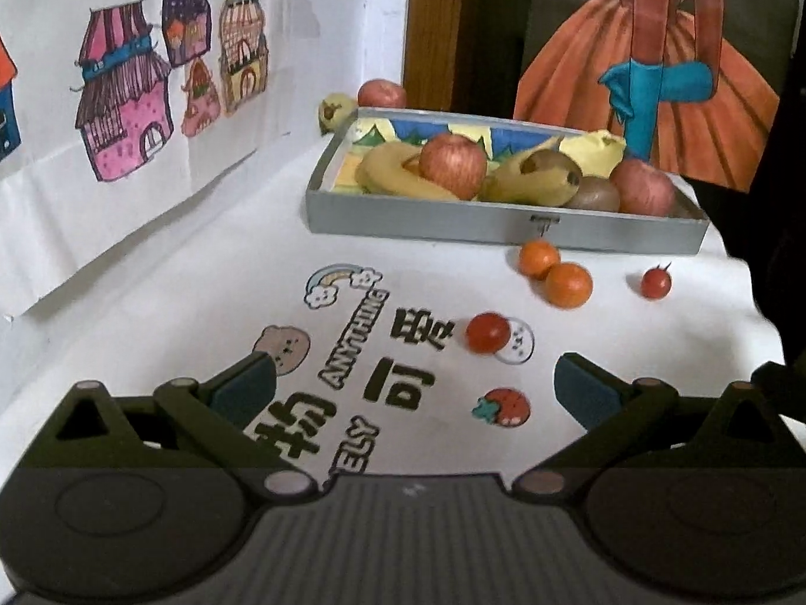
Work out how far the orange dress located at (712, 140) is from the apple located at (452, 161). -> 29.2 inches
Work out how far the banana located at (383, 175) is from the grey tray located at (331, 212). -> 2.7 inches
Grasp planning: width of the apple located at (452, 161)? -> About 2.3 inches, judging by the image.
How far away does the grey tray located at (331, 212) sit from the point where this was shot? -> I'd estimate 13.0 inches.
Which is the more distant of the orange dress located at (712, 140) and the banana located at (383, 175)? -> The orange dress lies farther out.
